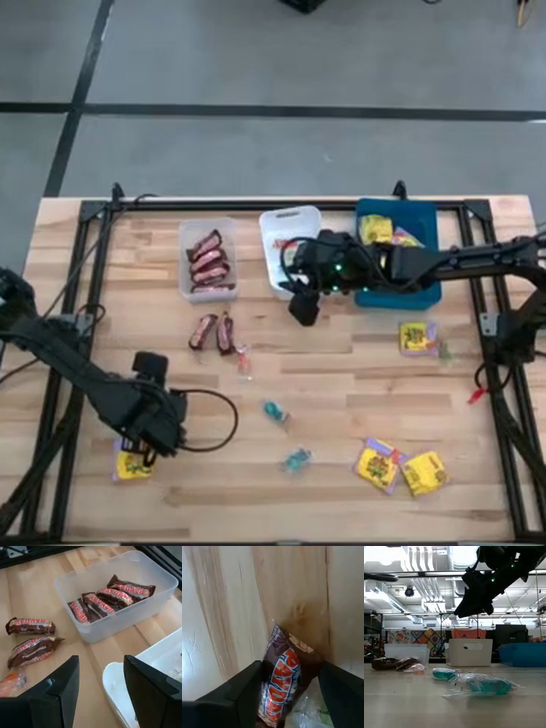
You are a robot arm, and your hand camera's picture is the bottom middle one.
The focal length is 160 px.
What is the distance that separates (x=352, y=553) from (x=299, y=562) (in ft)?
0.09

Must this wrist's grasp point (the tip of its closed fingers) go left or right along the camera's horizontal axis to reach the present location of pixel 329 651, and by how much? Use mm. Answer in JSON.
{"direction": "right", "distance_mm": 23}

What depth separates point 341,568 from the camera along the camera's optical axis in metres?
0.08

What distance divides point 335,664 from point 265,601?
6.0 centimetres

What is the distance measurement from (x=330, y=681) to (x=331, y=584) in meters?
0.05

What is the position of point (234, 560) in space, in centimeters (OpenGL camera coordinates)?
(-2.3, 4.5, -9.6)

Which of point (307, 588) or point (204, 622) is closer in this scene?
point (307, 588)

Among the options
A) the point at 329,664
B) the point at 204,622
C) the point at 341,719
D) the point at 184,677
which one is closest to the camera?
the point at 341,719

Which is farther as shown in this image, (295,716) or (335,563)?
(295,716)

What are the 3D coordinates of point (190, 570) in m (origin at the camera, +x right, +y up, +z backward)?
(-0.053, 0.043, -0.105)

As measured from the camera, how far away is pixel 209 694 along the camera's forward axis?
0.208 ft

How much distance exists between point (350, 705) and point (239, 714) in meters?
0.05

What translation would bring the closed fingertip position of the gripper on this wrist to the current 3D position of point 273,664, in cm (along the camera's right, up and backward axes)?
(-1.2, 0.3, 1.1)

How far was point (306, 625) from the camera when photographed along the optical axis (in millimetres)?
100

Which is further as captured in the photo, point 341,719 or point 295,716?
point 295,716

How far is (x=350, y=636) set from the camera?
9.6 centimetres

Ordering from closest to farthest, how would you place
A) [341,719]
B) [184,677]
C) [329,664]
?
[341,719], [329,664], [184,677]

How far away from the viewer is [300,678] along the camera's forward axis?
96mm

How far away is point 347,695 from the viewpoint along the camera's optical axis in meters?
0.07

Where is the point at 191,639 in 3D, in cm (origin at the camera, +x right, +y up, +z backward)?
(-6.3, -0.2, -12.7)

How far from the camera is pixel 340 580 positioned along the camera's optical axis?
0.09m

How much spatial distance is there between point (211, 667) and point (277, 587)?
8.3 cm

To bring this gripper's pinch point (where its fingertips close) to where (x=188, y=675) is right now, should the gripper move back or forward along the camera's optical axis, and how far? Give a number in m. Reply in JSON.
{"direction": "forward", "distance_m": 0.034}

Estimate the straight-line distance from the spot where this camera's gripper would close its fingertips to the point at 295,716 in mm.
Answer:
48

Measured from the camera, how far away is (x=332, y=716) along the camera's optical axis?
8.5 centimetres

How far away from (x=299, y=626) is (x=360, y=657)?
0.04m

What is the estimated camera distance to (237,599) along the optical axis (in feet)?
0.34
